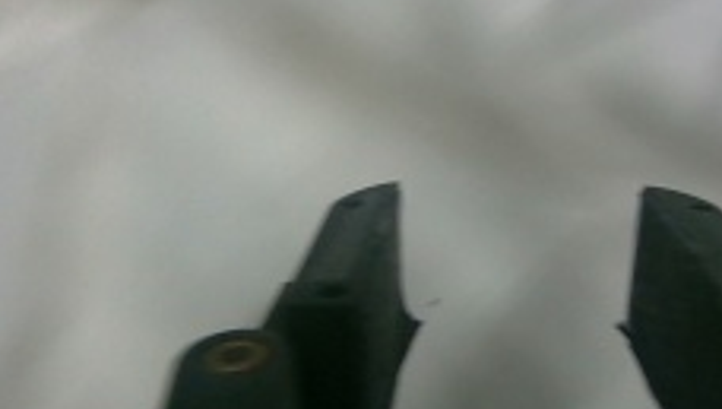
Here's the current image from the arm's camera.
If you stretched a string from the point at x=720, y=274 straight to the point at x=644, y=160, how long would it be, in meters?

0.108 m

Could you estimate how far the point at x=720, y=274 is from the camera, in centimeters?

7.3 cm

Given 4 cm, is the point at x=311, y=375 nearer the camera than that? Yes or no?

no

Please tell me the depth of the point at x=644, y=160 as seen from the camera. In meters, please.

0.173 m

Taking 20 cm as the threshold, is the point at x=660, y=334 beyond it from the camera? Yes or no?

no

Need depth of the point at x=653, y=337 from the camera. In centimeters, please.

9.2 cm

